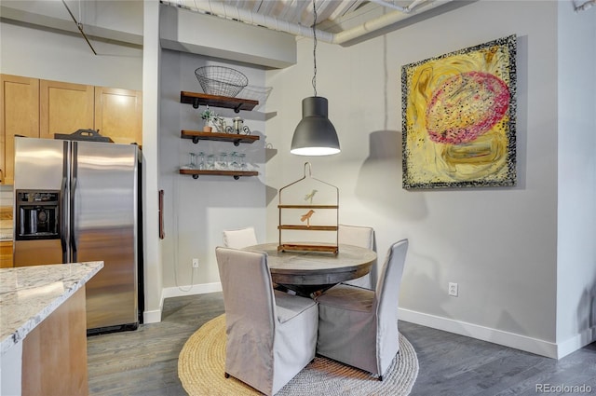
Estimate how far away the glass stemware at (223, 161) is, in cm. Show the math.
Edges: (222, 152), (222, 170)
Actual size ≈ 22.8 cm
Size in pixels = 170 − 152 = 18 px
Focal length ≈ 330 px
Distance = focal length × actual size / size in pixels = 330 × 22.8 / 18 = 418.0 cm
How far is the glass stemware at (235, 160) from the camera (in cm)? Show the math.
Edges: (234, 151), (234, 170)
Actual size ≈ 24.0 cm
Size in pixels = 170 − 151 = 19 px
Distance = focal length × actual size / size in pixels = 330 × 24.0 / 19 = 416.8 cm
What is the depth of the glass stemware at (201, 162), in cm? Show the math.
Edges: (201, 151), (201, 169)
Actual size ≈ 22.5 cm
Size in pixels = 169 − 151 = 18 px
Distance = focal length × actual size / size in pixels = 330 × 22.5 / 18 = 412.5 cm
